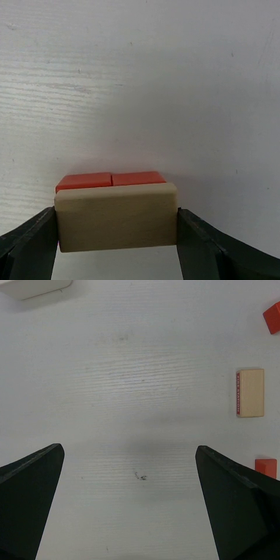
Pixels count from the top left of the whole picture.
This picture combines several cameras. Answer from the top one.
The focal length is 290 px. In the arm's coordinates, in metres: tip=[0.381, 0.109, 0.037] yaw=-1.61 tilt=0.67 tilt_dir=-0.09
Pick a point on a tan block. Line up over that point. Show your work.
Tan block: pixel (117, 226)
Spot straight below the gripper: (115, 214)
Gap right in the picture ~ 0.000 m
Gap up in the picture ~ -0.004 m
Picture right, in the arm's axes = (cos(yaw), sin(yaw)) = (cos(-1.61), sin(-1.61)) = (-0.039, -0.999)
Picture up, in the arm's axes = (-sin(yaw), cos(yaw)) = (0.999, -0.039)
Move = gap right * picture right + gap up * picture up = 0.000 * (-0.039, -0.999) + (-0.004) * (0.999, -0.039) = (-0.004, 0.000) m
Goal = tip + move = (0.381, 0.109) + (-0.004, 0.000) = (0.377, 0.109) m
Distance to move = sqrt((-0.004)**2 + 0.000**2) = 0.004 m
Lined up already (within 0.02 m)? 0.004 < 0.02, so yes
